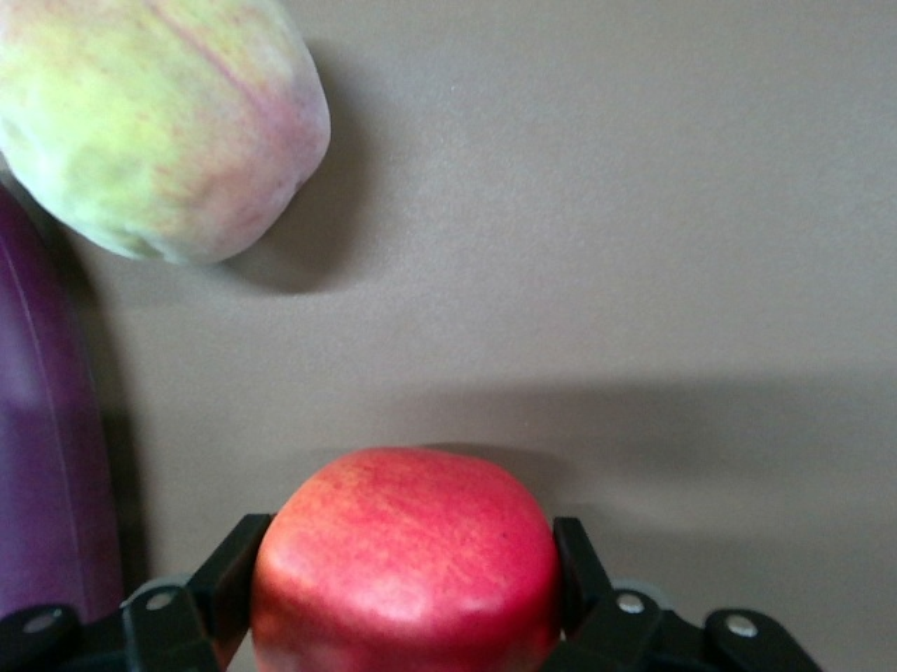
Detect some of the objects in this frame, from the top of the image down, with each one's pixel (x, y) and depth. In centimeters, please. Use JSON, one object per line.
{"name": "green and pink mango", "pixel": [174, 130], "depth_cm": 11.2}
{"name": "purple eggplant", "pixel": [59, 536], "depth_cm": 16.4}

